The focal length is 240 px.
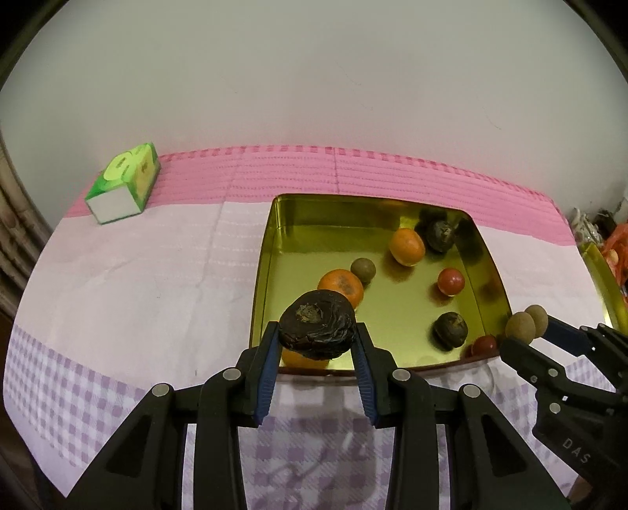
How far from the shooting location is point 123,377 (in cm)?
16.5

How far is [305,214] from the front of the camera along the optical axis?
0.876ft

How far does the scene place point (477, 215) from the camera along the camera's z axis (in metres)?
0.328

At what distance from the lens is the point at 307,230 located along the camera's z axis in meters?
0.280

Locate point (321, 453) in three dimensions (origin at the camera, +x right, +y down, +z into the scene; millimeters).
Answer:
(6, 149, 150)

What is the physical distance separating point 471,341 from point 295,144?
40.1cm

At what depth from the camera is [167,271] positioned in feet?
0.783

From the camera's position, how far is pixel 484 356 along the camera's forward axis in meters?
0.153

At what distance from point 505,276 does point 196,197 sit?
1.489 ft

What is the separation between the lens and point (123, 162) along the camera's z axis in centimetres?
26.9

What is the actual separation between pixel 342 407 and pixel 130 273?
0.275m

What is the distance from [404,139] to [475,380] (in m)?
0.392

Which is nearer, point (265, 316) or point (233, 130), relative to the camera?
point (265, 316)

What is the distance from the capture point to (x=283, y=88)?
0.311 meters

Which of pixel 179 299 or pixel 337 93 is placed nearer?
pixel 179 299

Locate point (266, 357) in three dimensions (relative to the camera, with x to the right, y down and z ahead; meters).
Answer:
(-0.018, 0.035, 0.086)

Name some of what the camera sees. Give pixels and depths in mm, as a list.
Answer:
- dark wrinkled fruit [318,330]: 105 mm
- gold tray [271,220]: 231 mm

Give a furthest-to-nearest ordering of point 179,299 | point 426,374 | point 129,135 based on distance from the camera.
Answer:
point 129,135 → point 179,299 → point 426,374
